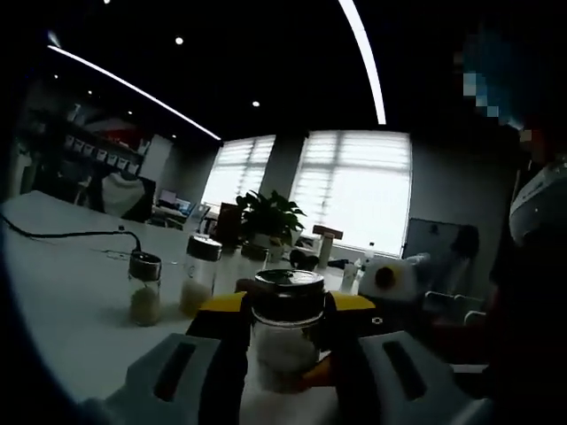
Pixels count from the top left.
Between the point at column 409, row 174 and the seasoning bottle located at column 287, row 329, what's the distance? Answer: About 2.62 meters.
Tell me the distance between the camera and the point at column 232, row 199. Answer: That's 3.54 meters.
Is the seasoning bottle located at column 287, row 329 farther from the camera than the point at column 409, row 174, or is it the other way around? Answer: The point at column 409, row 174 lies farther out.
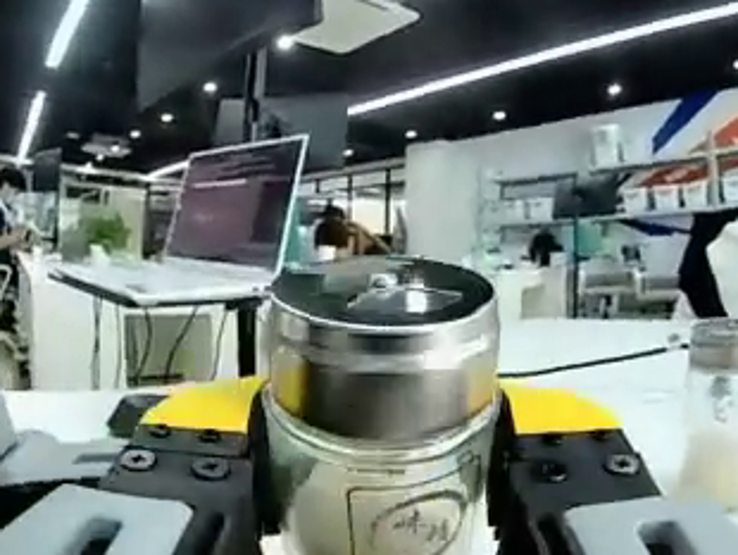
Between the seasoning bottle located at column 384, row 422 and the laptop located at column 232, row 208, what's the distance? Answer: About 0.82 meters.
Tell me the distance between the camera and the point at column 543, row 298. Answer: That's 4.09 meters.
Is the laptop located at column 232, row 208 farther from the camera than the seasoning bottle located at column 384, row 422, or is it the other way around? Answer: The laptop lies farther out.
